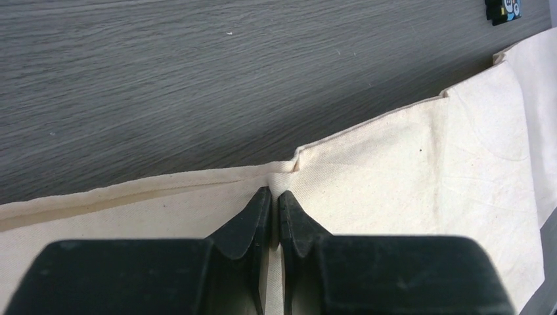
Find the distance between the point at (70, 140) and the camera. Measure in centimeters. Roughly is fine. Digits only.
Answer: 16
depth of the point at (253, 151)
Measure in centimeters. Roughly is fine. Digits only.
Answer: 22
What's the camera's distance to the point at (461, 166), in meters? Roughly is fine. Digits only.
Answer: 0.27
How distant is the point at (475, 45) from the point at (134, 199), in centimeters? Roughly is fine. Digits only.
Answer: 47
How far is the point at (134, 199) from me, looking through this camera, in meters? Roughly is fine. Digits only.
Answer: 0.17
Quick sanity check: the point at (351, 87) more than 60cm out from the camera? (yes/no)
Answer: no
